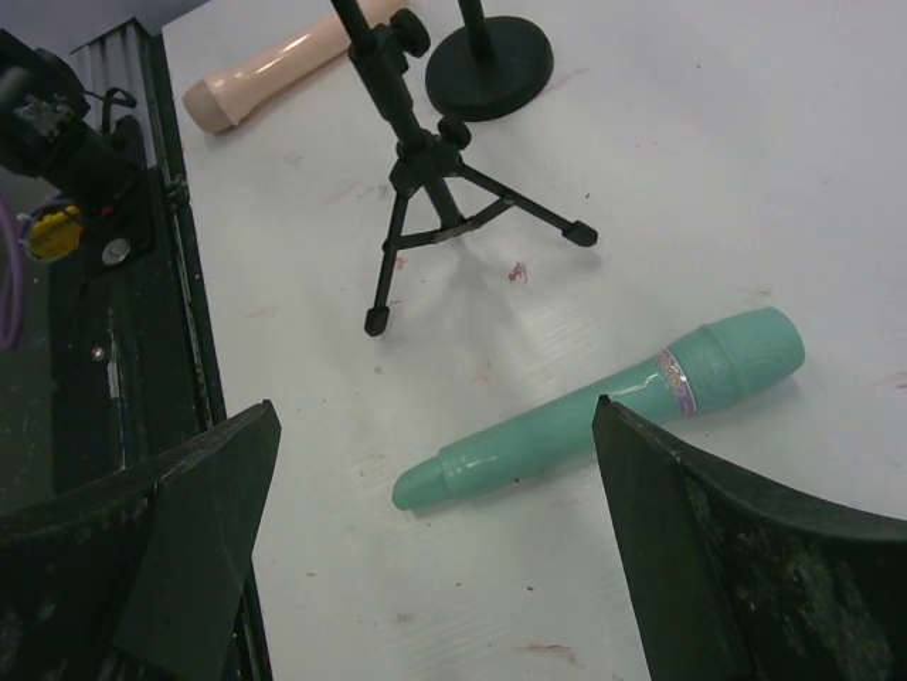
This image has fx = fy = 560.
Input: The mint green microphone at (x=739, y=355) — how far ahead of the fingertips along the approach axis, in centimeters? Tell me briefly.
Output: Roughly 9.5 centimetres ahead of the tips.
Input: Robot self-check: advance 10 centimetres in gripper direction; still short of the tripod stand at (x=430, y=159)? Return a boolean.
Output: True
Input: Sideways move to line up with the tripod stand at (x=430, y=159), please. Report lengths in centimeters. Tell me briefly.
Output: About 0.8 centimetres left.
Input: distance left right from fingers to the mint green microphone at (x=739, y=355), in centimeters? Tell me briefly.
Output: Roughly 15.1 centimetres right.
